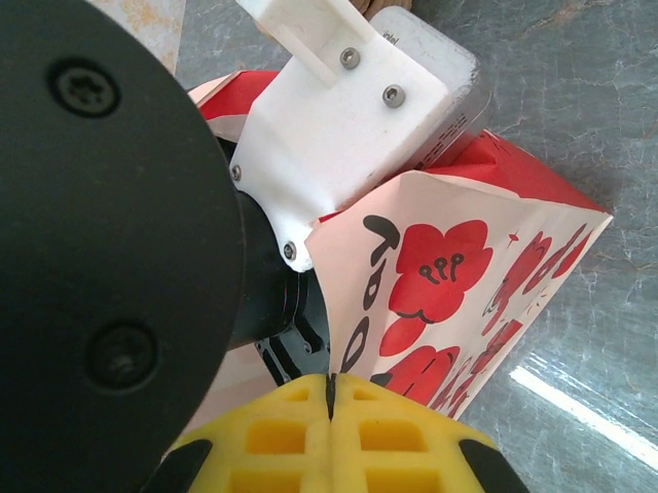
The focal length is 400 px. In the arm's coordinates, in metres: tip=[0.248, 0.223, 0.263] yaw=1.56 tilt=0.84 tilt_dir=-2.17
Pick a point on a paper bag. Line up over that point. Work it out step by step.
Paper bag: pixel (437, 269)
Spot straight below the gripper: (578, 285)
Offset right in the image ~ -0.004 m
Offset up in the image ~ 0.025 m
Image right, in the arm's axes = (cos(yaw), sin(yaw)) = (cos(1.56), sin(1.56)) = (0.011, 1.000)
Image up, in the arm's axes = (-sin(yaw), cos(yaw)) = (-1.000, 0.011)
Move = offset right * image right + offset up * image up = -0.004 * (0.011, 1.000) + 0.025 * (-1.000, 0.011) = (-0.025, -0.004) m
Target = tip + move = (0.248, 0.223) + (-0.025, -0.004) = (0.223, 0.219) m
Distance to move = sqrt((-0.025)**2 + (-0.004)**2) = 0.025 m
Lined up already (within 0.02 m)? 0.025 >= 0.02, so no
